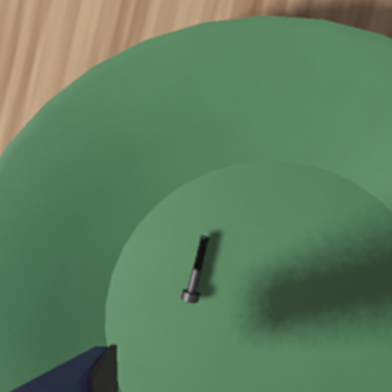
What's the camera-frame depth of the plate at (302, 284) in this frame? 192 millimeters
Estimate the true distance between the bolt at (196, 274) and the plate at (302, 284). 33 millimeters
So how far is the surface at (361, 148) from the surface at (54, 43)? 99 millimeters
